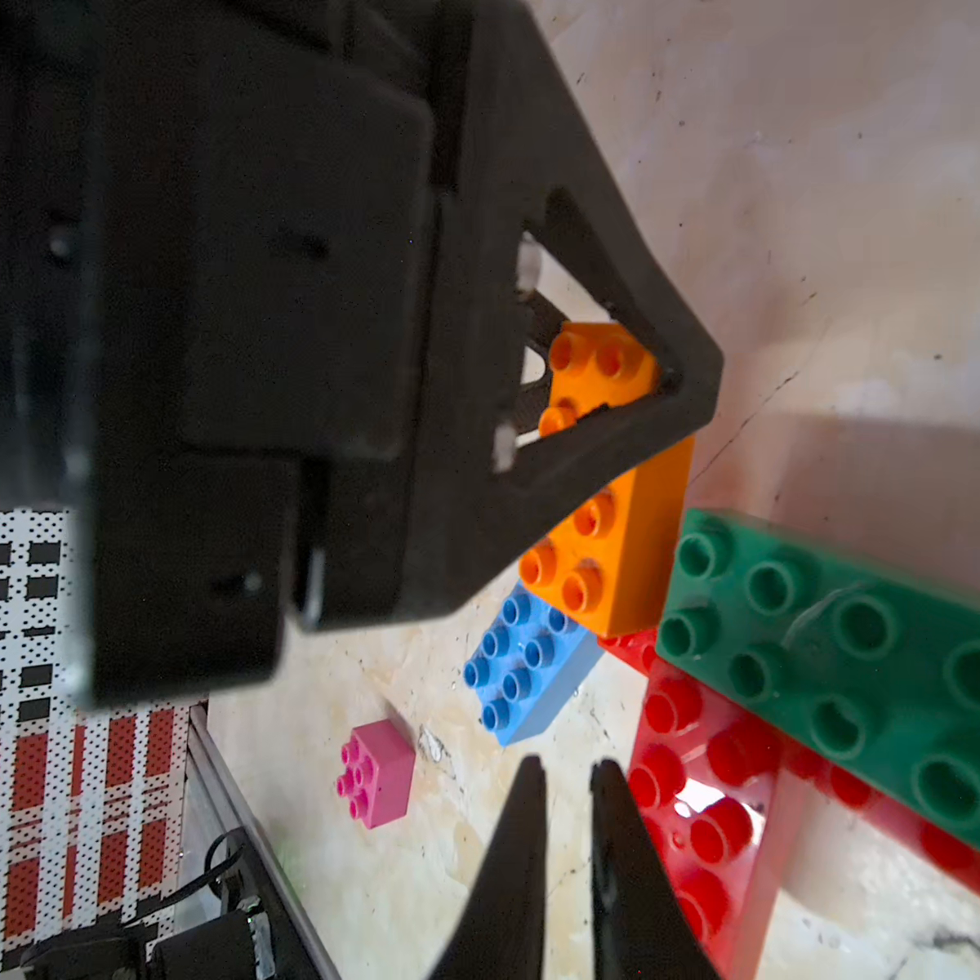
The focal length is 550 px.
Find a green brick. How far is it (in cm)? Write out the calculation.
Position in the image: (869, 679)
Edges: (825, 758), (886, 569)
Size in the image = √((886 − 825)² + (758 − 569)²) = 199 px
Real size ≈ 3.0 cm
Distance = focal length × real size / size in the image = 550 × 3.0 / 199 = 8.3 cm
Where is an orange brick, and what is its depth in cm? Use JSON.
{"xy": [621, 544], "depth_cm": 12.2}
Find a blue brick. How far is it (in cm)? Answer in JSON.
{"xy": [530, 670], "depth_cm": 18.0}
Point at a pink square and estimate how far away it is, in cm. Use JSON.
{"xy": [380, 785], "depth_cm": 25.5}
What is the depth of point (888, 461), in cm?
12.5
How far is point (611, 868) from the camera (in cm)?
7.2
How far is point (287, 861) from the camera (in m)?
0.38
